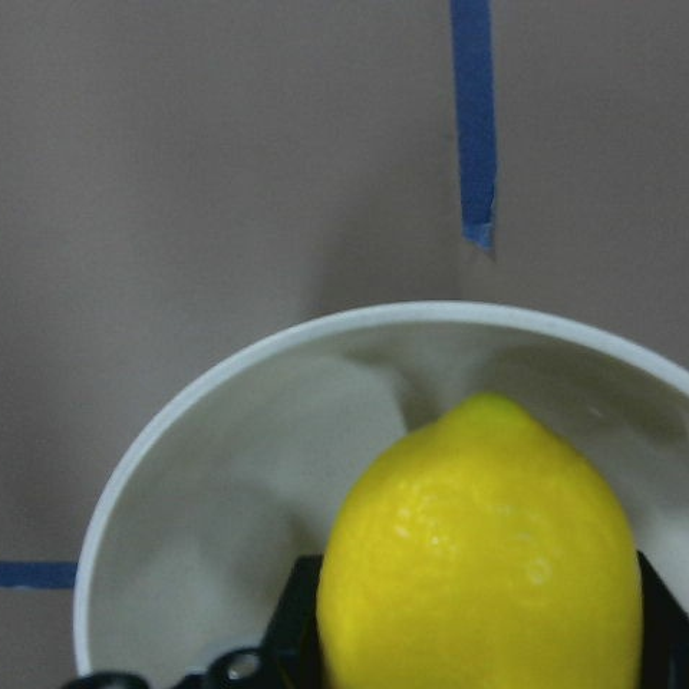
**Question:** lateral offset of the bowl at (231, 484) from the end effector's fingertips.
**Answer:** For the bowl: 2.3 inches to the left.

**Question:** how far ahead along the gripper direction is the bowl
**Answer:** I'd say 0.3 inches.

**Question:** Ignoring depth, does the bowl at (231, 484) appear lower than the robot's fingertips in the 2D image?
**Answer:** No.

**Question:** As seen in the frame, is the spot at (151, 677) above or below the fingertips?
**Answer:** In the frame, the spot at (151, 677) is below the fingertips.

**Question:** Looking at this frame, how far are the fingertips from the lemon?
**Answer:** That's about 1.7 inches.

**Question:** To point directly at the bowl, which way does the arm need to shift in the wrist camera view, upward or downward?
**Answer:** The gripper should go up.

